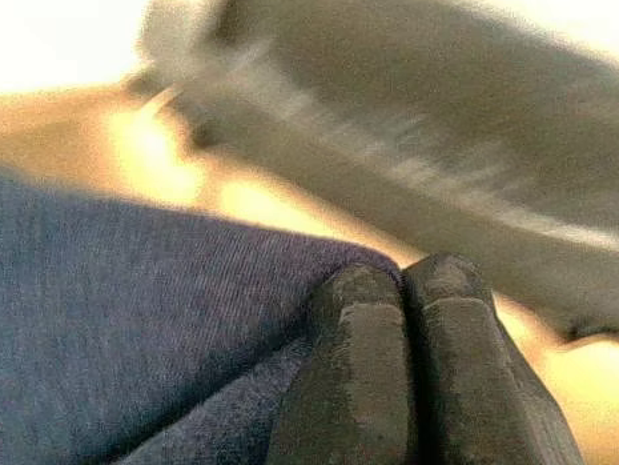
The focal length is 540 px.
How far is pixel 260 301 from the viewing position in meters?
0.090

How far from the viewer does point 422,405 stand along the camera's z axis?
6.1 cm

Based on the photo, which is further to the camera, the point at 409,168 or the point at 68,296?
the point at 409,168

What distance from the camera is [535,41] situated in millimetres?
287

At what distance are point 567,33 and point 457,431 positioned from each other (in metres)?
0.292

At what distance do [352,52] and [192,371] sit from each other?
0.868ft

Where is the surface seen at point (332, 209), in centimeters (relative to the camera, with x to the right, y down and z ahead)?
(1.4, -1.4, 33.4)

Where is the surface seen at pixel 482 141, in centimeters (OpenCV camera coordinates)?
(9.8, -5.1, 30.1)

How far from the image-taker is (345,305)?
0.074 m

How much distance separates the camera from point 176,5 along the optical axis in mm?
347

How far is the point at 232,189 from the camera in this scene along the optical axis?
0.355 metres

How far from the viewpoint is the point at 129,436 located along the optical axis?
0.276ft

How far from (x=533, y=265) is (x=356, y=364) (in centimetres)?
26.5

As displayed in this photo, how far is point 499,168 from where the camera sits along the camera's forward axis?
11.80 inches

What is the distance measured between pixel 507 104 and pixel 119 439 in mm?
273

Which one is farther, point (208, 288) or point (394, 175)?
point (394, 175)

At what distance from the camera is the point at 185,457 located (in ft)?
0.253

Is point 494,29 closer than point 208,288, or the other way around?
point 208,288

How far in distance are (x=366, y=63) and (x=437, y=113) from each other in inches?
1.99

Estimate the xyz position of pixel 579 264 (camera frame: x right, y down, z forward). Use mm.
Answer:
(151, 18, 289)
